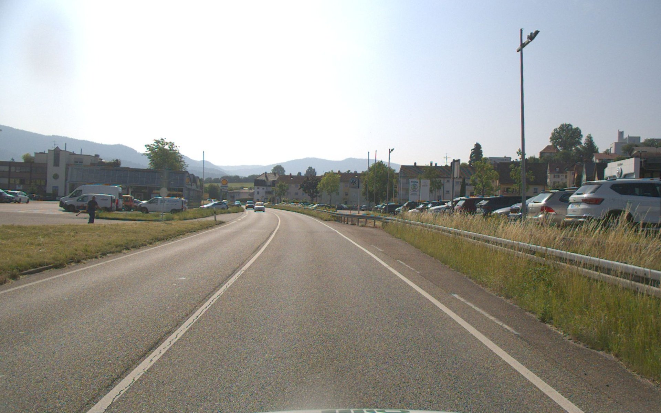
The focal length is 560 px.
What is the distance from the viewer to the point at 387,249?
20.2m

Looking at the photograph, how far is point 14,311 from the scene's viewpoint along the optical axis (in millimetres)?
8173

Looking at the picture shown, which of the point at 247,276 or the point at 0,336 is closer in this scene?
the point at 0,336

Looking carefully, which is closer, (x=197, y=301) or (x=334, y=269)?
(x=197, y=301)

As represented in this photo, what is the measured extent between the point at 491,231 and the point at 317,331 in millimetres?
9000

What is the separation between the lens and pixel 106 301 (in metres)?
8.84

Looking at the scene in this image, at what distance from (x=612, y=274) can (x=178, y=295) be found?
680cm

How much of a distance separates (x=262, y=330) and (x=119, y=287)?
15.2ft

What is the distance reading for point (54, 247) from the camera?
15.5m

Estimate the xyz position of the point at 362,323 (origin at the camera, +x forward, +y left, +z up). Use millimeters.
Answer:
(7368, -349, -1512)

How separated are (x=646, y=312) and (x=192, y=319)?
545cm

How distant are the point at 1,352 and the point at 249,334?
262cm

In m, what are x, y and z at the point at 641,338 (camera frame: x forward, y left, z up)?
(5.70, -3.13, -1.33)

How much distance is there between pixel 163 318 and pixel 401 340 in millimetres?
3255

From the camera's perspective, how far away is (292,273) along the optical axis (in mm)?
12524

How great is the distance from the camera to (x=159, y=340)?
631cm

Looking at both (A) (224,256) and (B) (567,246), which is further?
(A) (224,256)

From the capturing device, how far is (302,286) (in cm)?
1062

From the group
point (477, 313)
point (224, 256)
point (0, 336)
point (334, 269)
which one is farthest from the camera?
point (224, 256)

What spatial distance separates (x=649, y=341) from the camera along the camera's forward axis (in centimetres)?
558

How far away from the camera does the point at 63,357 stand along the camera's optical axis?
565 centimetres

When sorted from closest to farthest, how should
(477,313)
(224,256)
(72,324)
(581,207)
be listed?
(72,324)
(477,313)
(581,207)
(224,256)

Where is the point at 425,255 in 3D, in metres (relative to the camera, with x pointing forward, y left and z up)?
(18.35, -2.96, -1.65)
